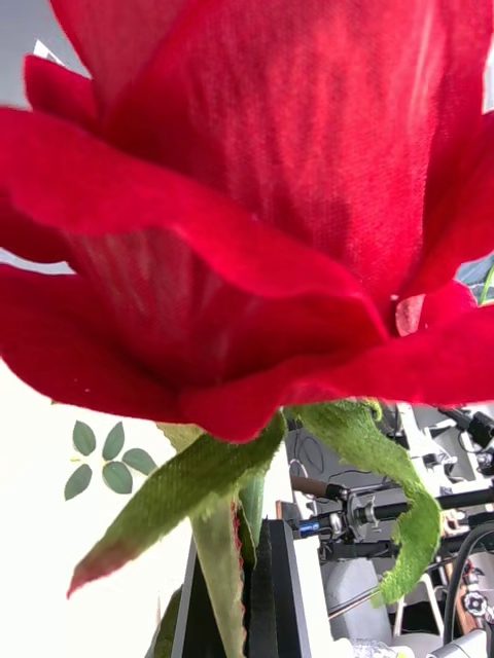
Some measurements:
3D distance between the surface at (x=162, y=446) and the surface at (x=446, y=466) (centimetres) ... 268.0
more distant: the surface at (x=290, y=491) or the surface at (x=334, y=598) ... surface at (x=334, y=598)
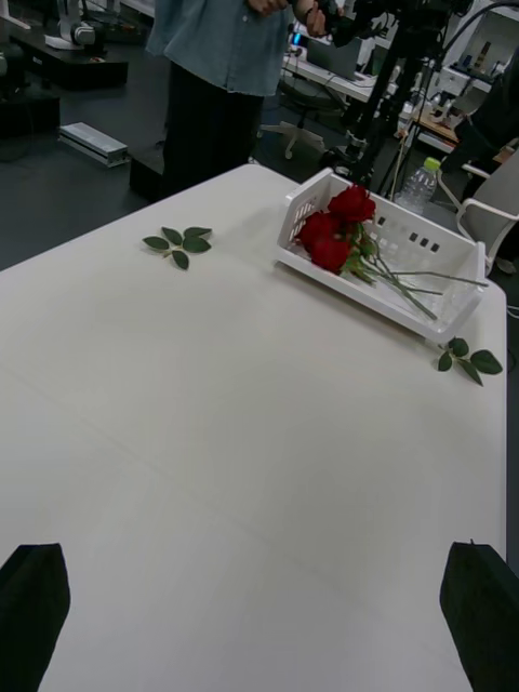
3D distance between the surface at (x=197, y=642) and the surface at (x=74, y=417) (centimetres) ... 24.6
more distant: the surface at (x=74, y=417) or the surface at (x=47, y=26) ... surface at (x=47, y=26)
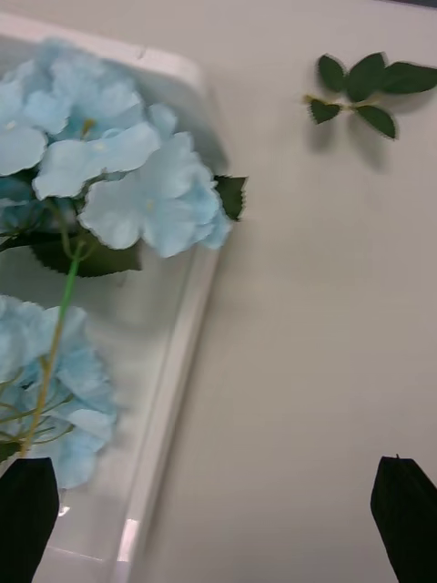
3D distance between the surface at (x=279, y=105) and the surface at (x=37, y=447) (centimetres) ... 35.6
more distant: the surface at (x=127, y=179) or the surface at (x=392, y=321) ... surface at (x=392, y=321)
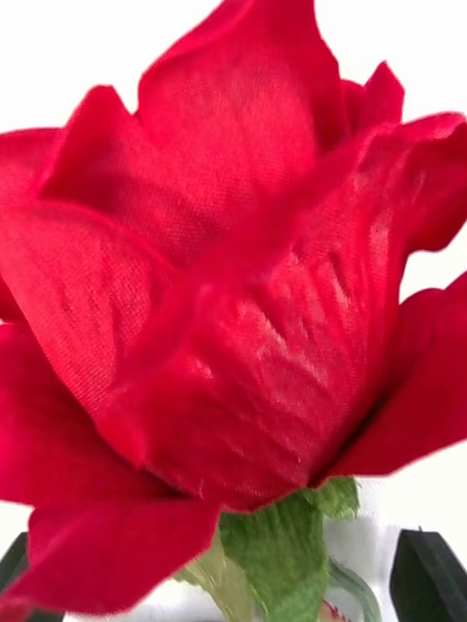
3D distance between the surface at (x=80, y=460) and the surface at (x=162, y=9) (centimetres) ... 9.6
